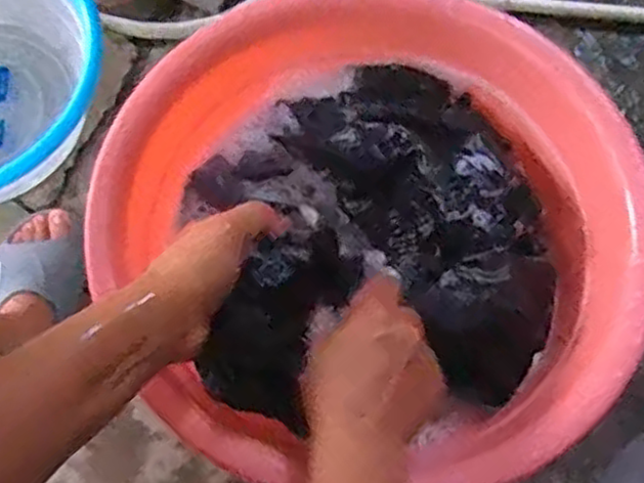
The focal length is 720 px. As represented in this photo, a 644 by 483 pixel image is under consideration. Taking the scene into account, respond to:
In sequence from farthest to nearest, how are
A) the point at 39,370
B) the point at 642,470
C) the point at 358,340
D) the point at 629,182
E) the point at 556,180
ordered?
the point at 642,470 → the point at 556,180 → the point at 629,182 → the point at 358,340 → the point at 39,370

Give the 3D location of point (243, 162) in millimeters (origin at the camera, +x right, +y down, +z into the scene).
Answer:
(-78, -78, 712)

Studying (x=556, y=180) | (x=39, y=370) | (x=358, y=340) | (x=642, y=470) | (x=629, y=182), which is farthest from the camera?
(x=642, y=470)

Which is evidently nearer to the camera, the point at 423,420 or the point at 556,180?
the point at 423,420

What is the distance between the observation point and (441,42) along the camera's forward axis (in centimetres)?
69.0

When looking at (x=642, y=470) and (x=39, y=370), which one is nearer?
(x=39, y=370)

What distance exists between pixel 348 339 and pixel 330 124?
27.1 cm

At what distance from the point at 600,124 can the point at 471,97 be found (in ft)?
0.40

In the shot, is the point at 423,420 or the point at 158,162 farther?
the point at 158,162

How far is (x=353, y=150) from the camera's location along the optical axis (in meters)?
0.65

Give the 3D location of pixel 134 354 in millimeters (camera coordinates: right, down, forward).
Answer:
(-120, 72, 457)

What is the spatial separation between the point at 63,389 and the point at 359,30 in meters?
0.43

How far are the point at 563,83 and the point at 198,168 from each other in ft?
1.13

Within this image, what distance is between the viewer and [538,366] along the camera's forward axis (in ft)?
2.04

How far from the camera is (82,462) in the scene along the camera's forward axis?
0.83 m

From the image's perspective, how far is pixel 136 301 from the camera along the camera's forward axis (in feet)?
1.54

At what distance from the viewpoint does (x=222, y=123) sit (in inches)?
27.42

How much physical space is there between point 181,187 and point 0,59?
527mm

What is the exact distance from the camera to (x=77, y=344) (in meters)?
0.44

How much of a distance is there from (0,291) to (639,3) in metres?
0.95

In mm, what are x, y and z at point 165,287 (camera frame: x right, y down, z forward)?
(-104, 30, 476)

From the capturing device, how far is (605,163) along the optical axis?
24.87 inches

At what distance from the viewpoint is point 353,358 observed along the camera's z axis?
498 mm
